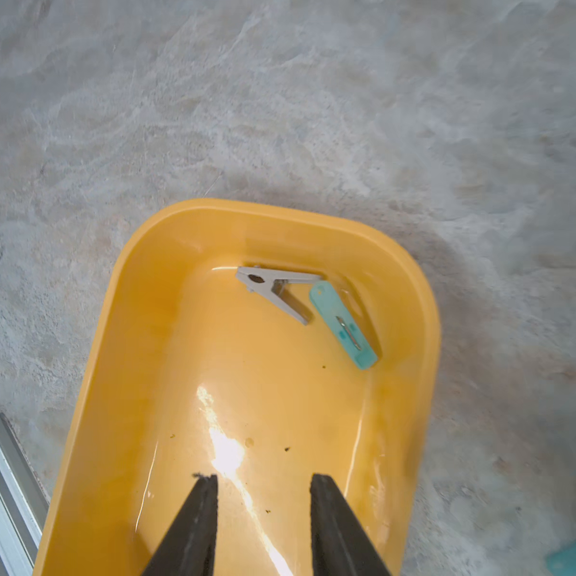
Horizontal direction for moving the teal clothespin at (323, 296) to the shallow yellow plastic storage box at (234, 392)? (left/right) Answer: Left.
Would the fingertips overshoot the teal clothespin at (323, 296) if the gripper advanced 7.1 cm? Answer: No.
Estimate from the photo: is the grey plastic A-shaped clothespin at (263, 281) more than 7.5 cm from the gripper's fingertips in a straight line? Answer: Yes.
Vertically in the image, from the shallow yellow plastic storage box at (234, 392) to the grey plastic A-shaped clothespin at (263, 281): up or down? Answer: Up.
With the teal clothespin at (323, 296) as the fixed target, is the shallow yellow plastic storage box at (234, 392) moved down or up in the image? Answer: Up.
